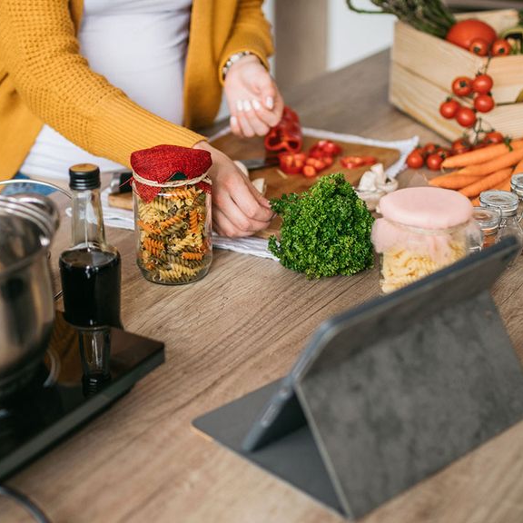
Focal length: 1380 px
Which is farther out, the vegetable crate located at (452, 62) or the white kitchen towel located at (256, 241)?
vegetable crate
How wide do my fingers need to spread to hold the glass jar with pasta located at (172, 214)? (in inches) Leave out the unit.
3.6
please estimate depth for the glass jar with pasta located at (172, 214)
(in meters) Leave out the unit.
1.682
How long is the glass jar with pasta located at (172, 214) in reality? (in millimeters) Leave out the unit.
169
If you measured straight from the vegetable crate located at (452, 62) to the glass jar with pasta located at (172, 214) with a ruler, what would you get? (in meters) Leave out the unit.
0.757
